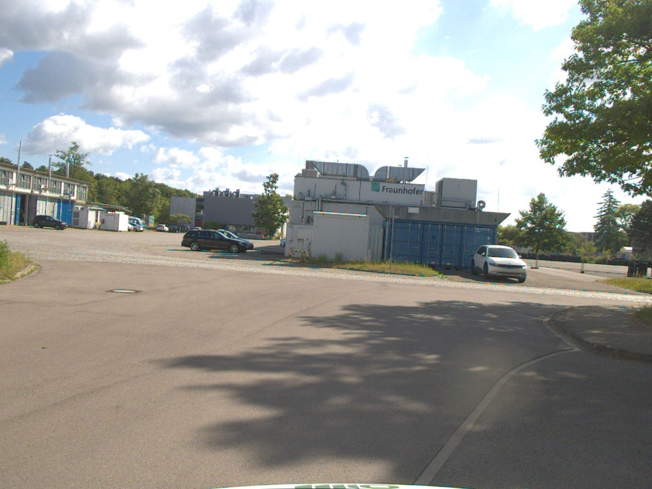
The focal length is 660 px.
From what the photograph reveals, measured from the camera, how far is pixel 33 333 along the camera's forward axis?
8368 mm

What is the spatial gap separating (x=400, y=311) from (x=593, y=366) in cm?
478

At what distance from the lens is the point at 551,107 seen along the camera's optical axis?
19011 mm

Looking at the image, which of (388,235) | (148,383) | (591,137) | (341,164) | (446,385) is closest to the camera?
(148,383)

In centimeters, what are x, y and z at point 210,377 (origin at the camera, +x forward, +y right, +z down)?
(663, -117, 128)

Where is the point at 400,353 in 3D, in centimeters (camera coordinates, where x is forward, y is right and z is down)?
(868, 98, 136)

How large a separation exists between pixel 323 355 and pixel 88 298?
590cm

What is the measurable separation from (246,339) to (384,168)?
35567 mm

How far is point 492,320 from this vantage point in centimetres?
1271

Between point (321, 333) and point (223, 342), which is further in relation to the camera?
point (321, 333)

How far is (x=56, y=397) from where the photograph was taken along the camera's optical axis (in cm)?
550

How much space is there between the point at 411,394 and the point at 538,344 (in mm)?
4235

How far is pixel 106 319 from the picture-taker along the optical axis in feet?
32.3

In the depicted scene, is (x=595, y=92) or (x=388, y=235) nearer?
(x=595, y=92)

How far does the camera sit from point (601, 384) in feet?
24.8

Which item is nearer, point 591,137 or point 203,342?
point 203,342

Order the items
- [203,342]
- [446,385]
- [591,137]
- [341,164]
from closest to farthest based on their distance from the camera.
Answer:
[446,385]
[203,342]
[591,137]
[341,164]

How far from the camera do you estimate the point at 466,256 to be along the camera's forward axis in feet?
121

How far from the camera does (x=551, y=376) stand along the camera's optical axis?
25.8 ft

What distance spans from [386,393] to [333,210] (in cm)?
3665

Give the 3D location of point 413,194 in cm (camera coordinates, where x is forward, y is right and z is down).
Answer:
(4329, 577, -311)

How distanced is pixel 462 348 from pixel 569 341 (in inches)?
92.6

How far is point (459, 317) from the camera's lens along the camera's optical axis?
12845 mm
